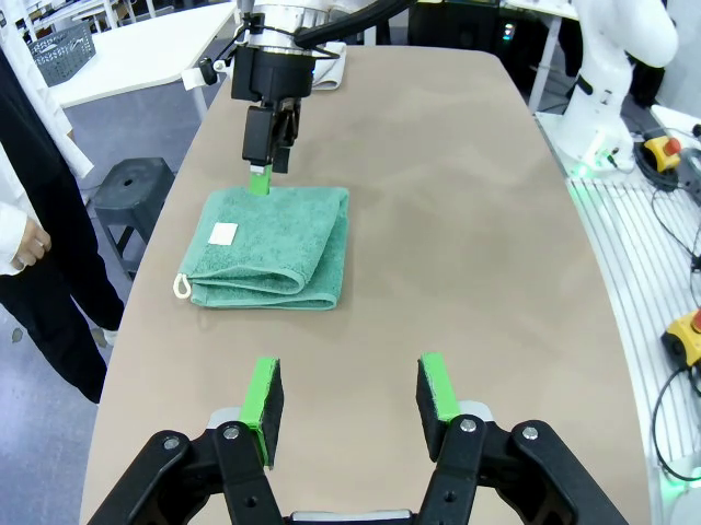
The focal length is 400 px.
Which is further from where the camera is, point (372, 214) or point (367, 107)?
point (367, 107)

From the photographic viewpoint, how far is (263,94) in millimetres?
406

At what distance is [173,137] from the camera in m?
2.115

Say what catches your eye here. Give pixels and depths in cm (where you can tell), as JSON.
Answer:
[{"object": "dark mesh crate", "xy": [60, 49]}, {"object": "green towel", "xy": [273, 246], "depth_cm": 44.8}]

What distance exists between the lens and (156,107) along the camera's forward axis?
2.339 metres

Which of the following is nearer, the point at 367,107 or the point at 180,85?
the point at 367,107

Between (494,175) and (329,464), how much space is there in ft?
1.468

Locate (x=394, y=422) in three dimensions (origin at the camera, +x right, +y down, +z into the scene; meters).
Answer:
(0.043, 0.145, 0.357)

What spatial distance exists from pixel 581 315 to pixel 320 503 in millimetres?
353

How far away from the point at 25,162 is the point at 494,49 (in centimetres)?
198.1

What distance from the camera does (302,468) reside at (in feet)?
1.091

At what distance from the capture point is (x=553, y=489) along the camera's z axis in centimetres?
7.6

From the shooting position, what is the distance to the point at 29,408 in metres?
1.185

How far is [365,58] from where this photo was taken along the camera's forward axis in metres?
0.767

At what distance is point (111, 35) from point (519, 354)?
157.7 centimetres

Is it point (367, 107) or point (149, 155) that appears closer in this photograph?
point (367, 107)

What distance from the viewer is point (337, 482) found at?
32.5 cm

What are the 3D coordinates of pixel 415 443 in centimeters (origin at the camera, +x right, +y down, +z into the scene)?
(6.1, 16.2, 34.3)
